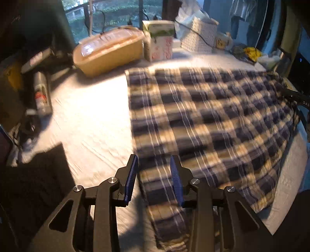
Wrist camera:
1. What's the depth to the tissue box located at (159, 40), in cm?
Maybe 21.9cm.
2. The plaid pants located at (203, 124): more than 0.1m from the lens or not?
yes
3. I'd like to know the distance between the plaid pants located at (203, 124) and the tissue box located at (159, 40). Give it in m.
Roughly 0.214m.
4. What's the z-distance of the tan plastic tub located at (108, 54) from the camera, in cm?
It's about 19.0cm away.
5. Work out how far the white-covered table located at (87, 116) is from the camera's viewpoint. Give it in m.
The camera is 0.162m from the white-covered table located at (87, 116).
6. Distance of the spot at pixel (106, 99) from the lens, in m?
That's 0.182m.
